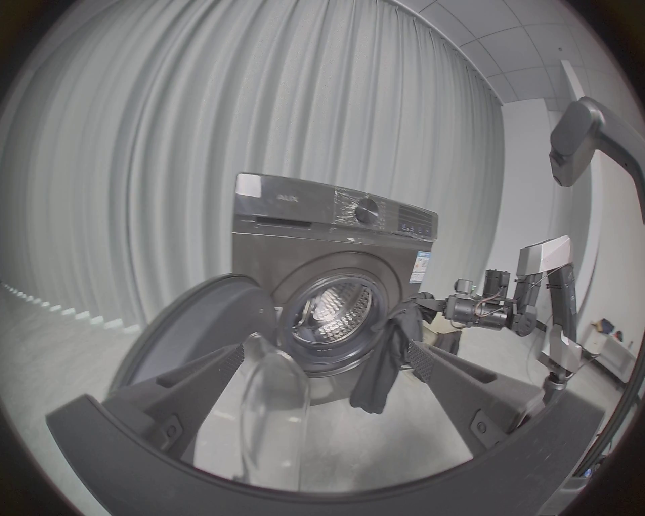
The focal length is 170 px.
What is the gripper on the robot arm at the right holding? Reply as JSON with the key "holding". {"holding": "dark cloth"}
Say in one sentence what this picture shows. A fisheye view past a gripper's open jaws shows a grey front-loading washing machine with its door open, a robot arm at the right with a dark cloth, and pale curtains behind.
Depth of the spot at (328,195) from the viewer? 37.5 centimeters
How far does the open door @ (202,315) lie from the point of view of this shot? 12.5 centimeters
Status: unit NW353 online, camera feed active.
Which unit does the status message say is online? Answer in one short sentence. The unit online is NW353.
